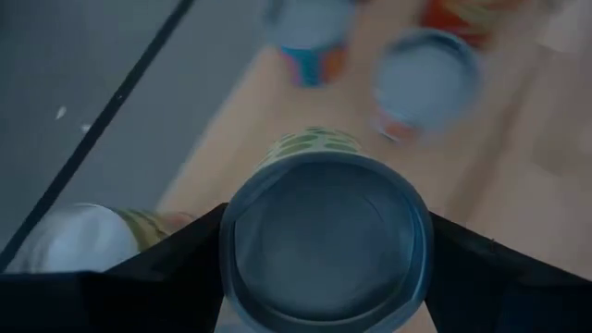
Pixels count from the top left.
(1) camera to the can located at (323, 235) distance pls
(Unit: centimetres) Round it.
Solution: ~9 cm
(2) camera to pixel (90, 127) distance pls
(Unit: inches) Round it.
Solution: ~57 in
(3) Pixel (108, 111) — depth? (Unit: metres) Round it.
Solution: ~1.44 m
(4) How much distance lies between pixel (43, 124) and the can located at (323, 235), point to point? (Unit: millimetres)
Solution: ~1893 mm
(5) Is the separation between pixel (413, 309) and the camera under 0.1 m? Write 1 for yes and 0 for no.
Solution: 1
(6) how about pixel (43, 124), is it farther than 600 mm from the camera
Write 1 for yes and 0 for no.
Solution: 1
